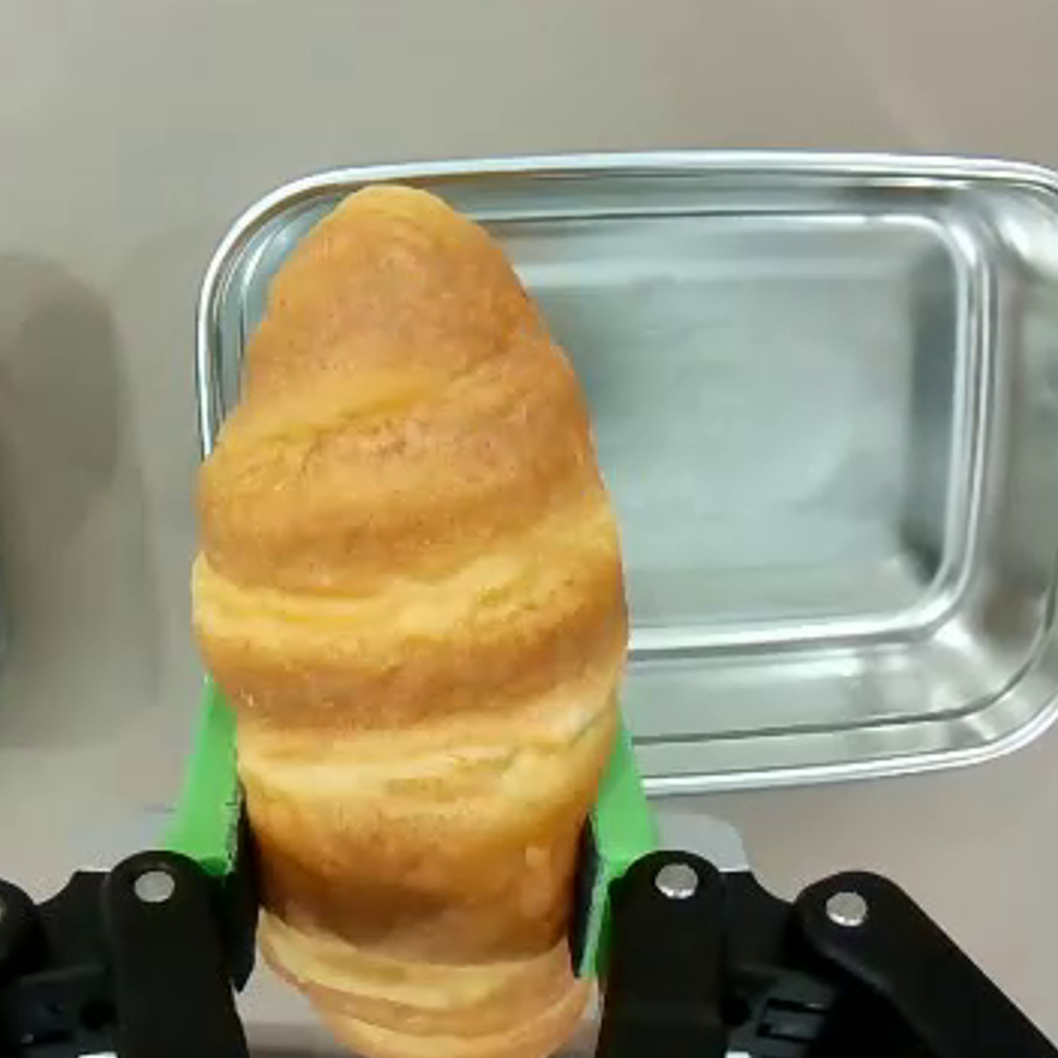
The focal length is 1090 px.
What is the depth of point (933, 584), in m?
0.25
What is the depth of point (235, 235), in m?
0.19
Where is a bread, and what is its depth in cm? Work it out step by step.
Position in the image: (407, 569)
Edges: (196, 640), (626, 640)
Size in pixels = 626 - 196 = 430 px
Physical size ≈ 4.7 cm
Depth = focal length · physical size / size in pixels = 1090 · 4.7 / 430 = 11.9 cm
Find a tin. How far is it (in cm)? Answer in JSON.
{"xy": [858, 479], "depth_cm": 25.0}
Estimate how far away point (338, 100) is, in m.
0.24
